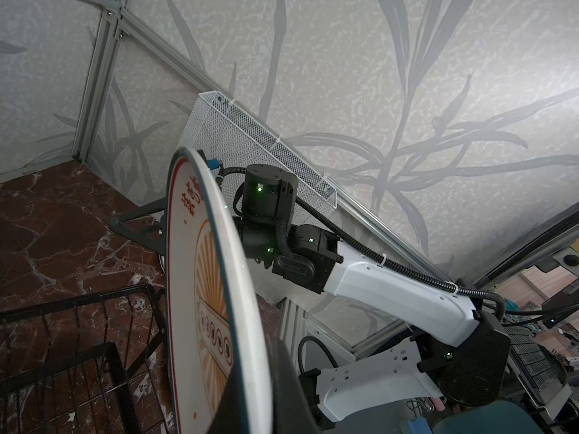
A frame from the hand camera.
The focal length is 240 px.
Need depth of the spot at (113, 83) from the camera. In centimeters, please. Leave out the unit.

56.5

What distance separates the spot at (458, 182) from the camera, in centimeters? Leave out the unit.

58.9

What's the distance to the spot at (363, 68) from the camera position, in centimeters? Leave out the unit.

51.1

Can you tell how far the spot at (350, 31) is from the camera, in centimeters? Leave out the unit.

48.8

